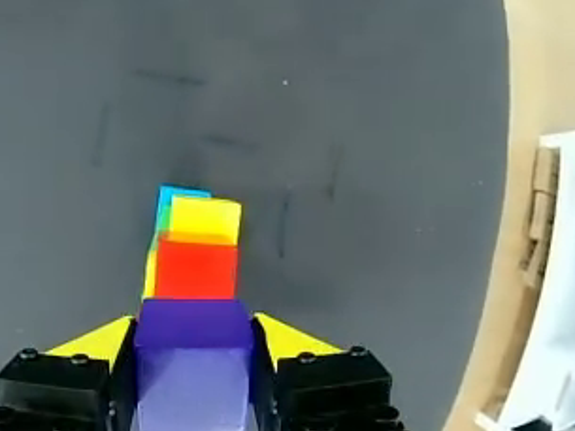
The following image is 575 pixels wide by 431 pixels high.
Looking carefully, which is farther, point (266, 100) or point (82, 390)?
point (266, 100)

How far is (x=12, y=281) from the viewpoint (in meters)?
0.22

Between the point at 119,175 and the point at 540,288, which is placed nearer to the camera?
the point at 119,175

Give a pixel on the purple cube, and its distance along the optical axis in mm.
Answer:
[193, 384], 102 mm

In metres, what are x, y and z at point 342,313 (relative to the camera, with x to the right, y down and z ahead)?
(0.042, 0.072, 0.289)

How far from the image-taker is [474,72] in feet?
1.03

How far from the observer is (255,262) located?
0.27m

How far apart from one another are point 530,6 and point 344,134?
5.167 feet

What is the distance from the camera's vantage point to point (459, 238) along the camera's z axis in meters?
0.32

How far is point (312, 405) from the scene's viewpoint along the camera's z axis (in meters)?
0.08

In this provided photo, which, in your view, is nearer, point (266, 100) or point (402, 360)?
point (266, 100)

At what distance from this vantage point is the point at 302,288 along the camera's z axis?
0.28 metres

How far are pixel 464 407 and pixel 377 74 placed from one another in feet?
4.53

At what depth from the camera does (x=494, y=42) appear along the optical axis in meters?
0.32

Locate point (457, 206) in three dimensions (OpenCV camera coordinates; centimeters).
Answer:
(14.3, -0.5, 31.3)

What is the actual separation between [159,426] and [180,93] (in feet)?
0.68

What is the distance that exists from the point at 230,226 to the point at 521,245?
139.3 cm

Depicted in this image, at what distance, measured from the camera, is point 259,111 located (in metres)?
0.26
